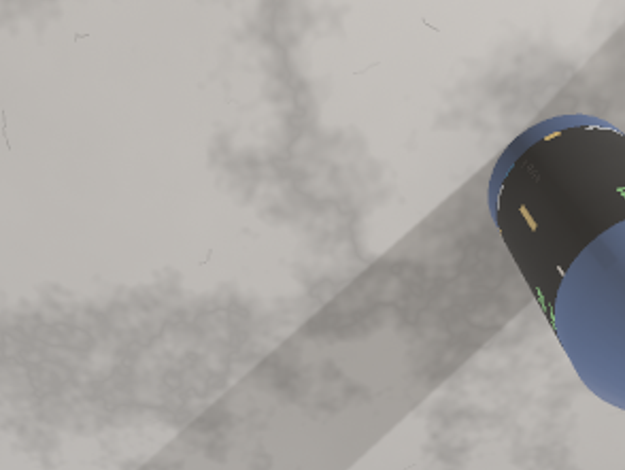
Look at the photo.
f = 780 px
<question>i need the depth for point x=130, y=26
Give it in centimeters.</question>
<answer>around 27.3 centimeters</answer>
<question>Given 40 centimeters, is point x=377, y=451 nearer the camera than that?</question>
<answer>yes</answer>
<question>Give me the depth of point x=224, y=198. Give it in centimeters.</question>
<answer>around 29.7 centimeters</answer>
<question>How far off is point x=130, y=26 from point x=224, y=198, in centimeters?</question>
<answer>around 6.8 centimeters</answer>
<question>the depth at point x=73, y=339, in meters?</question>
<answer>around 0.320 meters</answer>
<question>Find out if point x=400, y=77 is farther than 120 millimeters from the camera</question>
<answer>yes</answer>
